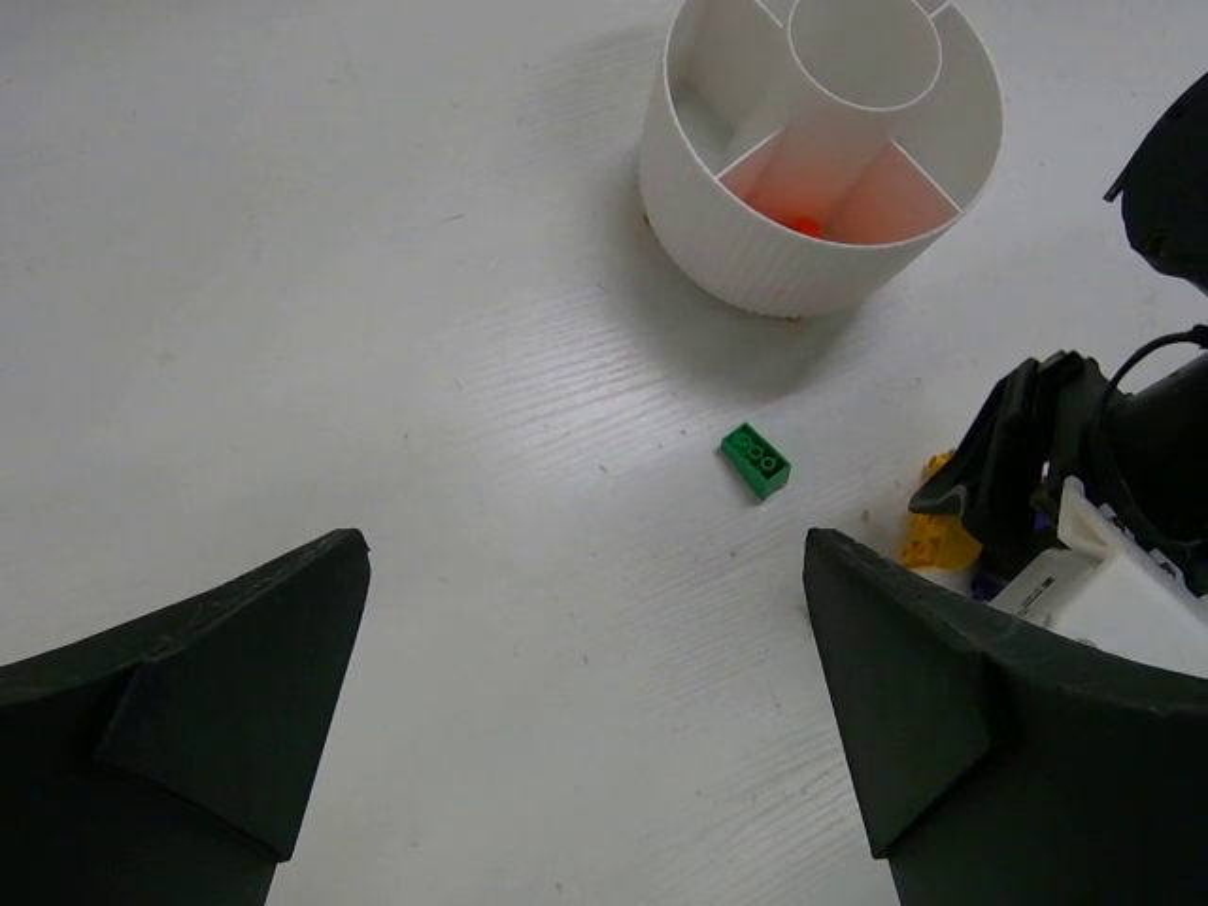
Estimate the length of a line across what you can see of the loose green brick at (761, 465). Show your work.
True size ≈ 3.5 cm
Edges: (735, 430), (779, 489)
Size in the image = √((779 − 735)² + (489 − 430)²) = 74 px
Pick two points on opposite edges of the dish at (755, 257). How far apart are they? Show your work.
True size ≈ 15.2 cm
Edges: (640, 159), (995, 159)
Size in the image = 995 − 640 = 355 px
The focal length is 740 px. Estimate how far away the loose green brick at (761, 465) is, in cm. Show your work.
Depth = focal length × true size ÷ size in the image = 740 × 3.5 ÷ 74 = 35.0 cm
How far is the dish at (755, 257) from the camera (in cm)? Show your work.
Depth = focal length × true size ÷ size in the image = 740 × 15.2 ÷ 355 = 31.7 cm
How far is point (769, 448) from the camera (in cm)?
35.0
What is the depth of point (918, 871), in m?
0.097
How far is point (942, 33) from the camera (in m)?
0.326
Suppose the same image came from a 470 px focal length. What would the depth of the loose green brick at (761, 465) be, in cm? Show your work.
Depth = focal length × true size ÷ size in the image = 470 × 3.5 ÷ 74 = 22.2 cm
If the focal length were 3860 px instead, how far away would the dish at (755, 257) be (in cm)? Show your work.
Depth = focal length × true size ÷ size in the image = 3860 × 15.2 ÷ 355 = 165.3 cm
